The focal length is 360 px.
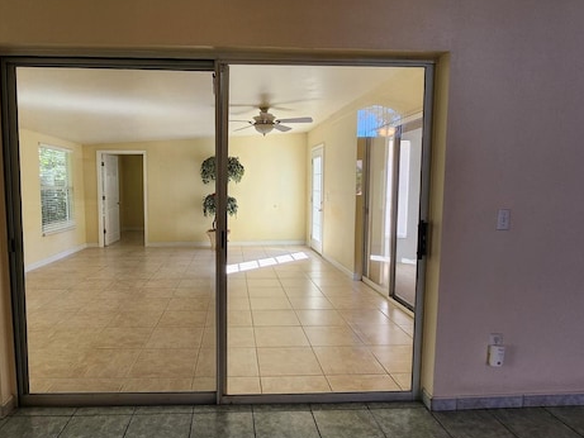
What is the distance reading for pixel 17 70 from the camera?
192 centimetres

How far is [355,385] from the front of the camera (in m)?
2.47

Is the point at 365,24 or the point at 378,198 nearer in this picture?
the point at 365,24

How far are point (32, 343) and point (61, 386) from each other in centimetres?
55

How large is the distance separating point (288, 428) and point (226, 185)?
4.59ft

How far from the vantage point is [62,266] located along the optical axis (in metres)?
3.33

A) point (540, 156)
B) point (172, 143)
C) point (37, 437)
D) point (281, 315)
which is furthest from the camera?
point (281, 315)

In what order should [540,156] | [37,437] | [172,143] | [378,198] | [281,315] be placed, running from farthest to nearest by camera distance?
[378,198] → [281,315] → [172,143] → [540,156] → [37,437]

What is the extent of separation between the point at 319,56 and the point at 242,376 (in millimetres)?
2092

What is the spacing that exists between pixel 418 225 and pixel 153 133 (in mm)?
2433

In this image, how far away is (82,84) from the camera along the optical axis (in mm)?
2499

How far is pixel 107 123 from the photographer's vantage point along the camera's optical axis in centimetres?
324

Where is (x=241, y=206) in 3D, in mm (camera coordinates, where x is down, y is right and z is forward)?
(-260, -1112, 7726)

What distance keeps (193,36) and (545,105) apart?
1.96m

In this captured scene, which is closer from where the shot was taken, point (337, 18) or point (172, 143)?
point (337, 18)

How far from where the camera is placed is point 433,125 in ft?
7.23

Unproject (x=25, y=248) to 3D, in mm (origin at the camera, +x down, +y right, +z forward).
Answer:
(187, -1675, 2119)

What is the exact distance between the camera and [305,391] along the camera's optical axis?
2.33 metres

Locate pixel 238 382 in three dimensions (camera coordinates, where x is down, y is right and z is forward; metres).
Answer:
(1.08, -0.36, 2.39)

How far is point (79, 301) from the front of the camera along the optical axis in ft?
11.0

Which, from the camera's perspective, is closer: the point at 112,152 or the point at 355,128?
the point at 112,152

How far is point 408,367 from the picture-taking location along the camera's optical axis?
2.74m

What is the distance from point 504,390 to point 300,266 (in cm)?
382
